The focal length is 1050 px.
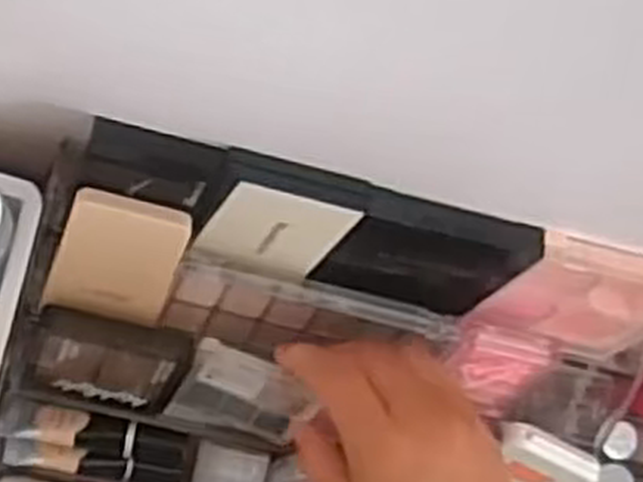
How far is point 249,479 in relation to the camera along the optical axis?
49.7 cm

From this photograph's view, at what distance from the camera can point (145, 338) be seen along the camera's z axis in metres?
0.473

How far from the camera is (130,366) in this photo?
0.477m

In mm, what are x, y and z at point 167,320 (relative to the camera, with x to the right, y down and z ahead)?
(-69, 35, 460)

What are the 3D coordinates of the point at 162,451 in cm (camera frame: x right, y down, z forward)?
(-7.7, 10.2, 49.7)

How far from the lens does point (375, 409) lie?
0.415m

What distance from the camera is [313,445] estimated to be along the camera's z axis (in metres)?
0.458

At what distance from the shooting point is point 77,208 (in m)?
0.416

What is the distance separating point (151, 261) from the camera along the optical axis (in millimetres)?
435

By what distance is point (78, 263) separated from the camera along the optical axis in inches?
17.09

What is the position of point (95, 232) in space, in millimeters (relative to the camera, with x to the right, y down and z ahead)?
(-94, -4, 425)

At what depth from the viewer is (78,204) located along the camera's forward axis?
415 mm
